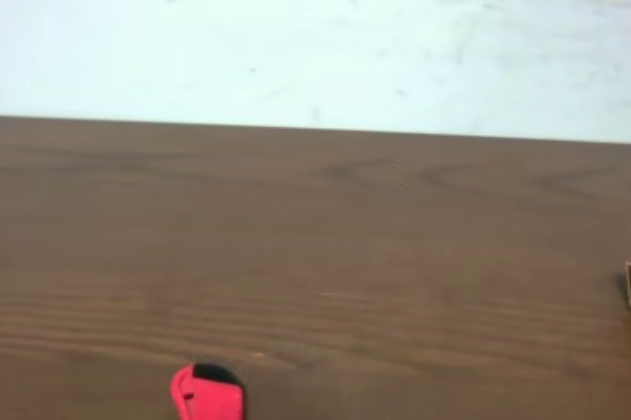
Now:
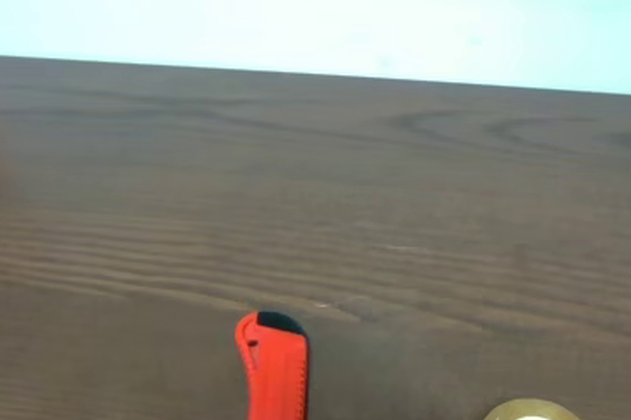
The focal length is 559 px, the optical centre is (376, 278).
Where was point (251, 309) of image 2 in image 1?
[187, 362]
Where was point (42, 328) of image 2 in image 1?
out of view
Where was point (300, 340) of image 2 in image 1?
[236, 390]
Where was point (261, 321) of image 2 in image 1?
[197, 373]
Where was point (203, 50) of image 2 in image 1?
[138, 105]
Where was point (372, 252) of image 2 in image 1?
[307, 300]
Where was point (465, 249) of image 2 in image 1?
[396, 292]
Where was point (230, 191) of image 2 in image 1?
[166, 244]
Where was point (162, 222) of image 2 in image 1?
[96, 278]
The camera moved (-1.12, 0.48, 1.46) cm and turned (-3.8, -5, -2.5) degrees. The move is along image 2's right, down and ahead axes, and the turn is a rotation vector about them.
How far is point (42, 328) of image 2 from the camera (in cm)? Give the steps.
Same point in image 1: out of view, so can't triangulate
Estimated depth ~ 30.7 cm
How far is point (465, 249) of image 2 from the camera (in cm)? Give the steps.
Same point in image 1: (396, 292)
Lens distortion: small
Without the rotation = (396, 292) rotated by (3.8, 5, 2.5) degrees = (445, 257)
Shift in x = 445 - 465 = -20 px
Pixels from centre = 445 - 376 = 69 px
Depth = (focal length * move right - pixels from centre * move ahead) / shift = (559 * (-1.12) - 69 * 1.46) / (-20) = (-626.08 - 100.74) / (-20) = -726.82 / (-20) = 36.3 cm
